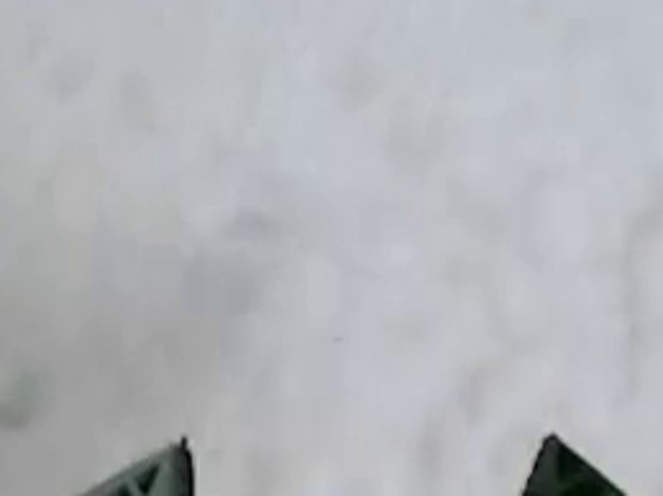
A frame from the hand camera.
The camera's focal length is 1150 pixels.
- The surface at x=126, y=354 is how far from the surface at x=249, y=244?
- 0.029 m
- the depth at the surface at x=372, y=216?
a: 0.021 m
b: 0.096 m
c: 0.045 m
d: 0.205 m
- d
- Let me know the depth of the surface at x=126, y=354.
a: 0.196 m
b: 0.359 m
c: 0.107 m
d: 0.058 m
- a
